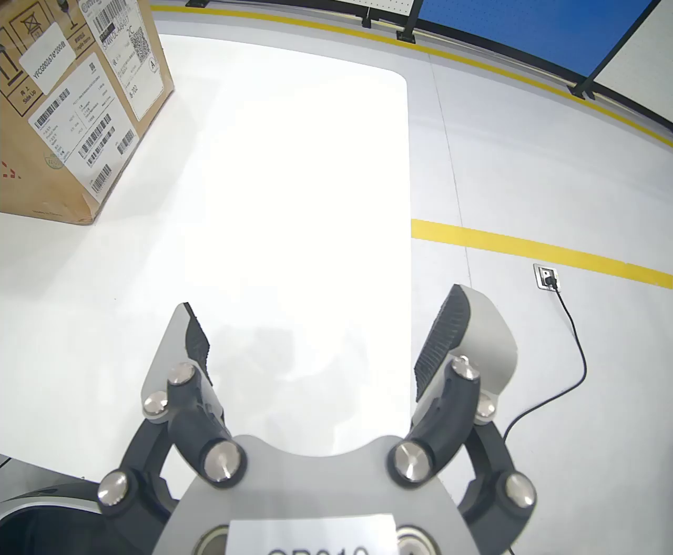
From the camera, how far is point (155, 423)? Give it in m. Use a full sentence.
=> From the viewpoint of this photo, point (155, 423) is 0.077 m away.
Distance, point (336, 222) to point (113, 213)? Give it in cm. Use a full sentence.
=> A string stretched from point (336, 222) to point (113, 213) would measure 23.4 cm.
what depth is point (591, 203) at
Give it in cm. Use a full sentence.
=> The camera is separated from point (591, 203) by 130.5 cm.
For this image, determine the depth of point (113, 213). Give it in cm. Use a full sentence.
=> Along the camera's viewing axis, point (113, 213) is 25.5 cm out.
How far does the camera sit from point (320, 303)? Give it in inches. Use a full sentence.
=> The distance between the lens and point (320, 303) is 9.7 in.
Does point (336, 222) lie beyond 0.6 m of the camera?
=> no
